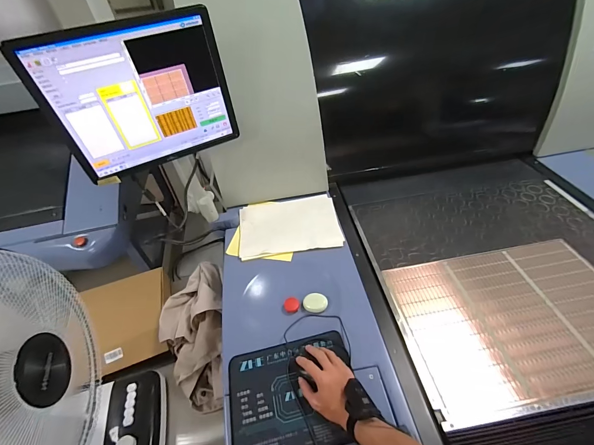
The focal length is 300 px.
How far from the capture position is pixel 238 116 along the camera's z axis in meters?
0.90

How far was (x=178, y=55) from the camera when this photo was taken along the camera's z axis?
0.64 m

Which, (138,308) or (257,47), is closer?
(257,47)

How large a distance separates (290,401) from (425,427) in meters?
0.25

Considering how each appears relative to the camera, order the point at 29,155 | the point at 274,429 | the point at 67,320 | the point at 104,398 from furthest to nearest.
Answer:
the point at 29,155 → the point at 104,398 → the point at 67,320 → the point at 274,429

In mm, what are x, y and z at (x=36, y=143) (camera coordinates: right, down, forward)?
(-1253, -382, 1431)

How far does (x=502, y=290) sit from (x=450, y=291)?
0.12m

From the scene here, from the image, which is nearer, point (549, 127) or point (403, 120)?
point (549, 127)

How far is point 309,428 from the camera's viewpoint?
55.9cm

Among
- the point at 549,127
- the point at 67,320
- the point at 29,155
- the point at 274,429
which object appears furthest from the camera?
the point at 29,155

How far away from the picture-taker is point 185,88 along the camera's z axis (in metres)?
0.69

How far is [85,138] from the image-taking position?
0.65 metres

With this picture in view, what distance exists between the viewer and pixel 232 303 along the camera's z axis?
30.25 inches

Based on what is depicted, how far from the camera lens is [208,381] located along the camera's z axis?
86.9cm

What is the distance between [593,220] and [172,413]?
132.9 cm

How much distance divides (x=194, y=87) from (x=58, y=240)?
0.99 meters

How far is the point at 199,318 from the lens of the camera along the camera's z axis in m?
0.94

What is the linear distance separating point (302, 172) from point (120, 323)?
0.79m

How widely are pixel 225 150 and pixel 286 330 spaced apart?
573mm

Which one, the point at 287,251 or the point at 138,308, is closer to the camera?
the point at 287,251

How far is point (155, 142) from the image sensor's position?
722 millimetres

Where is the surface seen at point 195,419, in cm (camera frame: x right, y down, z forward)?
(-28.6, 55.6, 85.6)

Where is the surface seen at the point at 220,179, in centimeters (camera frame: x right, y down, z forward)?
(-25.2, -14.5, 98.0)
